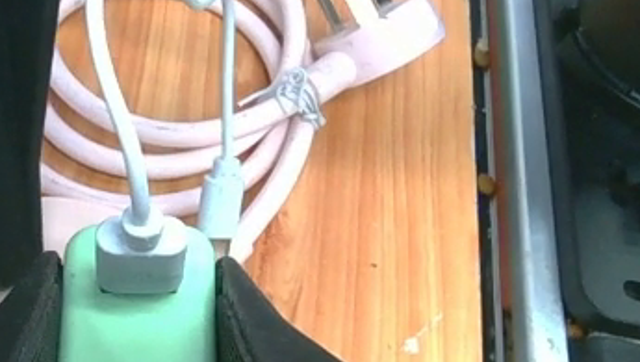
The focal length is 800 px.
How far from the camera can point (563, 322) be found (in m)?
0.240

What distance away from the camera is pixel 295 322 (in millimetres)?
215

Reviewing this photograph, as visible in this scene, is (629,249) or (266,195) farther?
(629,249)

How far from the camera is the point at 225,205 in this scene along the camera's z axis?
19.5 cm

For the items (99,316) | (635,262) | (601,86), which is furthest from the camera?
(601,86)

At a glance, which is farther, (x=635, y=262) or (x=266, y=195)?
(x=635, y=262)

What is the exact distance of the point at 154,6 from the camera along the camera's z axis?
261 millimetres

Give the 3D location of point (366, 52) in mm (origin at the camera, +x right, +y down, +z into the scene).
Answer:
(12, -38, 243)

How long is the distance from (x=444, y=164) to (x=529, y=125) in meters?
0.036

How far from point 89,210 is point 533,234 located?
12.9 centimetres

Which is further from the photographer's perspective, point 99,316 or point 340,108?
point 340,108

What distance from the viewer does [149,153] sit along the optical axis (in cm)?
22.6

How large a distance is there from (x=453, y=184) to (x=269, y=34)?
2.87 inches

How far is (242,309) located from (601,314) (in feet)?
0.480

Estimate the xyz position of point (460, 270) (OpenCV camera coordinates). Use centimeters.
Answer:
(3.8, 2.5, 23.8)

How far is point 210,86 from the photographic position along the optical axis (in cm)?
24.9

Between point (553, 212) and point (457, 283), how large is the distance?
0.136 feet

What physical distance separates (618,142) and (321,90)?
0.307 feet

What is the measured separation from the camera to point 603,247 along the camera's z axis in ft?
0.802

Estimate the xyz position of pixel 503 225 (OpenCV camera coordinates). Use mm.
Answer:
(53, 13, 255)

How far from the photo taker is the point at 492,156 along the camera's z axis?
27.0 cm

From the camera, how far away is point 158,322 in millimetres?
121

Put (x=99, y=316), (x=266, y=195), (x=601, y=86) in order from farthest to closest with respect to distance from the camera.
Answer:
1. (x=601, y=86)
2. (x=266, y=195)
3. (x=99, y=316)
